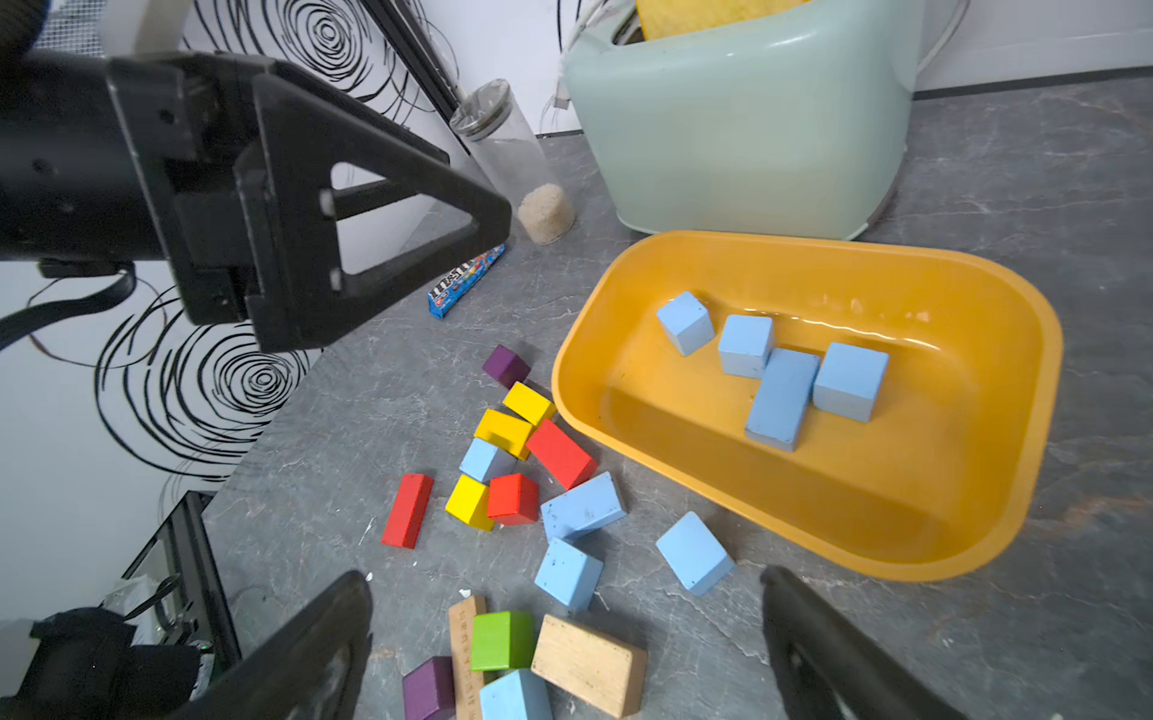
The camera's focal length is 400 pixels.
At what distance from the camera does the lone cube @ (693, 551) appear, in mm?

The camera is 231 millimeters from the lone cube @ (693, 551).

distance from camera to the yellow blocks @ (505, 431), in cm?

Its depth is about 36.3 centimeters.

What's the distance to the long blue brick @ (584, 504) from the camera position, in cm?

29.3 centimeters.

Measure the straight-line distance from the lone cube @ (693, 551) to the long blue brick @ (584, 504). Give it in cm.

Somewhere around 8.6 centimeters.

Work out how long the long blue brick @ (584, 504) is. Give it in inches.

That's around 2.4 inches.

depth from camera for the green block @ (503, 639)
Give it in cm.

I'd say 25.7 centimeters.

